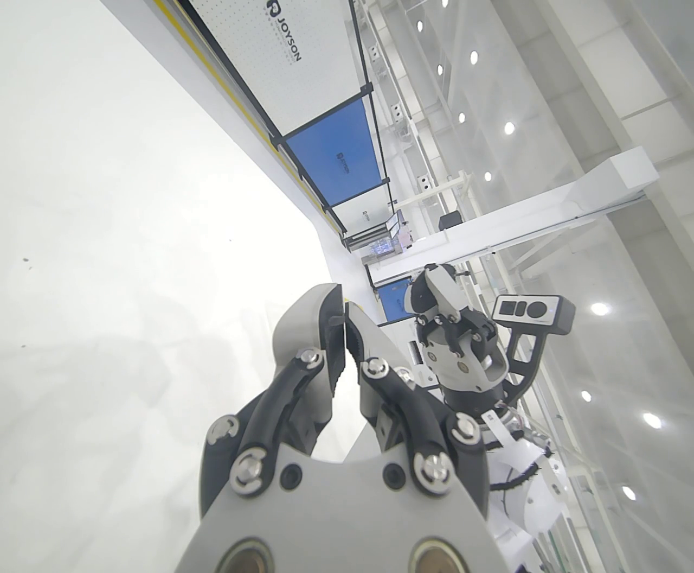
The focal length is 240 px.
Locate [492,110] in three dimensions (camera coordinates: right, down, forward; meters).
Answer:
(2.325, -2.653, 3.595)

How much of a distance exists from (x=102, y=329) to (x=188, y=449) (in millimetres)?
114

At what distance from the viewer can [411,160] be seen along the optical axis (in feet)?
14.226

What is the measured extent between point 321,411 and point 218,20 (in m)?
1.866

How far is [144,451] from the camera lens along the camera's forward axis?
0.165 metres

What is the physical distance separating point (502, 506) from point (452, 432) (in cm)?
24.0

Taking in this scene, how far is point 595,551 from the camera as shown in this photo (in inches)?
144.17

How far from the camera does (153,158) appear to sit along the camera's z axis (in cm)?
23.8

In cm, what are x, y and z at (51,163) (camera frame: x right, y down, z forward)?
(-18.6, -8.2, 15.8)

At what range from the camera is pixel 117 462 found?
0.150m

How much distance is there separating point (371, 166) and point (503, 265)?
3.238 m

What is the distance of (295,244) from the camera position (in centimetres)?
56.0

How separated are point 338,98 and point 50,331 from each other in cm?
202.6

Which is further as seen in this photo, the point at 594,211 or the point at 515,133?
the point at 515,133

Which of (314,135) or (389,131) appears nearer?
(314,135)

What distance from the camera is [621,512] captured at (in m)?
3.291

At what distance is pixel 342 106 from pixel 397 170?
9.738ft

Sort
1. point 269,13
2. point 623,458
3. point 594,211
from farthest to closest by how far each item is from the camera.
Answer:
point 623,458 > point 594,211 > point 269,13

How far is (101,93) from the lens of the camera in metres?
0.204

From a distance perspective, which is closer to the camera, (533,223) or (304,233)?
(304,233)

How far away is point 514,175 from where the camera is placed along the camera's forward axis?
11.604 ft

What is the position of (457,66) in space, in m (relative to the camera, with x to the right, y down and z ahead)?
(1.954, -3.572, 3.885)

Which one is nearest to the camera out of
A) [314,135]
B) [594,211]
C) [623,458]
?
[314,135]
